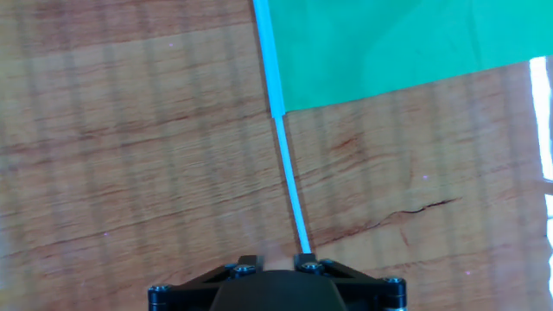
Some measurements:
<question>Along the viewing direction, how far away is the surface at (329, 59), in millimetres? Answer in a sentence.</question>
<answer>The estimated depth of the surface at (329, 59) from the camera is 403 millimetres.</answer>
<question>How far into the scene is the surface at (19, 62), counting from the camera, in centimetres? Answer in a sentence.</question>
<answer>The distance from the camera to the surface at (19, 62) is 39.0 centimetres.</answer>
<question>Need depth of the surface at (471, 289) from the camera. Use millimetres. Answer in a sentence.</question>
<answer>The estimated depth of the surface at (471, 289) from the camera is 423 millimetres.</answer>
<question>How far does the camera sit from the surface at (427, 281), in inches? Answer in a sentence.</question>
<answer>The estimated depth of the surface at (427, 281) from the camera is 16.6 inches.</answer>
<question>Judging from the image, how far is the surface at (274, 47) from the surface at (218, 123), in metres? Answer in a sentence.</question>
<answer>The segment joining the surface at (274, 47) and the surface at (218, 123) has a length of 0.097 metres.</answer>
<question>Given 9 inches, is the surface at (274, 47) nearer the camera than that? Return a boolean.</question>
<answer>false</answer>
